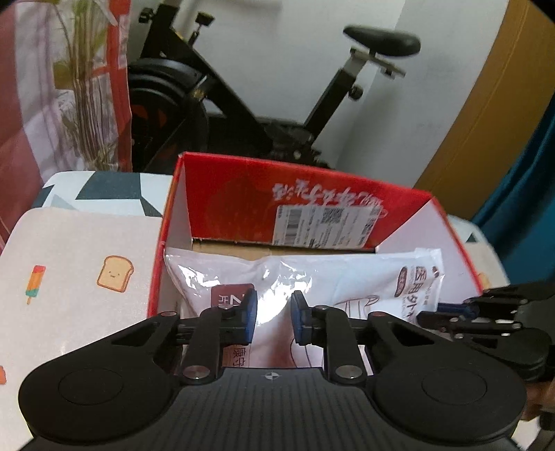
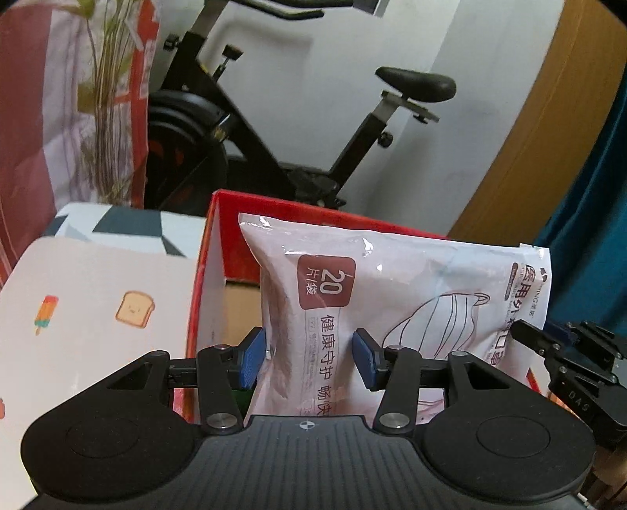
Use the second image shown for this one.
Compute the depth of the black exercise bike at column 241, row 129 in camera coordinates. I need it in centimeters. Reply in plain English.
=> Relative to the camera, the black exercise bike at column 241, row 129 sits at a depth of 77.1 cm.
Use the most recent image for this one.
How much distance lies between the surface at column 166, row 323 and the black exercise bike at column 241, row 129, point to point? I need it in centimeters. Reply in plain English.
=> The actual distance between the surface at column 166, row 323 and the black exercise bike at column 241, row 129 is close to 66.9 cm.
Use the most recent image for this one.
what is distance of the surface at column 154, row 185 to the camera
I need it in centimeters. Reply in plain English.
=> The surface at column 154, row 185 sits 80.7 cm from the camera.
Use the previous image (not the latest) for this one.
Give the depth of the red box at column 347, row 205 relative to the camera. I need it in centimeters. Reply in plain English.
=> Looking through the camera, the red box at column 347, row 205 is about 28.1 cm away.
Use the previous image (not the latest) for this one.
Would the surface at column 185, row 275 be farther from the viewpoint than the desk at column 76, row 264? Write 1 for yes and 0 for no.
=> 0
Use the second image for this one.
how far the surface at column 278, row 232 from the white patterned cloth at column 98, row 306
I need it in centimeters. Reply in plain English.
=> The white patterned cloth at column 98, row 306 lies at a distance from the surface at column 278, row 232 of about 26.0 cm.
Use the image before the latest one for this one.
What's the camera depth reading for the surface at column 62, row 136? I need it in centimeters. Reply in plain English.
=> The estimated depth of the surface at column 62, row 136 from the camera is 32.5 cm.
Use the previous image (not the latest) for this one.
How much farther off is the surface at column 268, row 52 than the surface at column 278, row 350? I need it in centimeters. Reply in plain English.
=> The surface at column 268, row 52 is farther from the camera than the surface at column 278, row 350 by 68.7 cm.
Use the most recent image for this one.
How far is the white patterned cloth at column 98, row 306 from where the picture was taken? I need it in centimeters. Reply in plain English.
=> The scene depth at the white patterned cloth at column 98, row 306 is 26.0 cm.
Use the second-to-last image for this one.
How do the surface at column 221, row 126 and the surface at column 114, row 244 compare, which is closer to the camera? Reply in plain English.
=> Of the two, the surface at column 221, row 126 and the surface at column 114, row 244, the one nearest the camera is the surface at column 114, row 244.
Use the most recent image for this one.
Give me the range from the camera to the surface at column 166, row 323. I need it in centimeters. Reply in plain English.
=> The camera sees the surface at column 166, row 323 at a depth of 28.1 cm.
